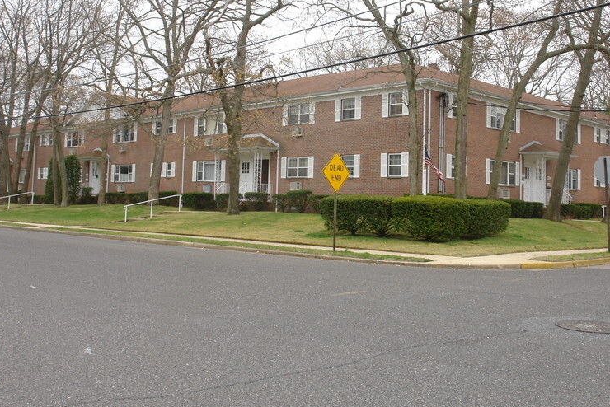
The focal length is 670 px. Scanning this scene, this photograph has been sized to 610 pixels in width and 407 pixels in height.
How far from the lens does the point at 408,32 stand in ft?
95.9

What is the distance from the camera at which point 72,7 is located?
42.4m

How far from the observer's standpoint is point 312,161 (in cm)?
3563

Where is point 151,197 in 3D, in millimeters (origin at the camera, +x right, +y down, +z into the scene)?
(-8309, -379, 36771)

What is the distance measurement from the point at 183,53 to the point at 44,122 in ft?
69.3

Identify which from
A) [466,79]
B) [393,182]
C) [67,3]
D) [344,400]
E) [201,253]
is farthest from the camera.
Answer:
[67,3]

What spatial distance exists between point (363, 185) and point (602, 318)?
81.0 ft

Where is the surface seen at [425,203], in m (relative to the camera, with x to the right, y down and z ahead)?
(3.84, -0.03, 21.21)

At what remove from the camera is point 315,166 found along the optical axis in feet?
116

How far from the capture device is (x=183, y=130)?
4407 centimetres

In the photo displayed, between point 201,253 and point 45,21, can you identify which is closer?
point 201,253

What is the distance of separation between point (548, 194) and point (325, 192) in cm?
1406

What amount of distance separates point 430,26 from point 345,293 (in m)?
20.5

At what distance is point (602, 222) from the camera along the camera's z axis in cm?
3467

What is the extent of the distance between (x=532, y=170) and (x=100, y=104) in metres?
24.0

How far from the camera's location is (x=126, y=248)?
19.0 metres

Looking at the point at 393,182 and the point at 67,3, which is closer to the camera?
the point at 393,182

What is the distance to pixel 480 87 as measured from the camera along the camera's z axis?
34.7 m

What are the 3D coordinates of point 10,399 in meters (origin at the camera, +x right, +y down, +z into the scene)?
(-2.16, 1.43, 5.14)

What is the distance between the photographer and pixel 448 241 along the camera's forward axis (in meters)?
21.1

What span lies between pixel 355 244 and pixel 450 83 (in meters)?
14.2

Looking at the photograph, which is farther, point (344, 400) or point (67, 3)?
point (67, 3)

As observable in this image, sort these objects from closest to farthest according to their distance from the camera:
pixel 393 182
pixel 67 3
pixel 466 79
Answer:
pixel 466 79, pixel 393 182, pixel 67 3
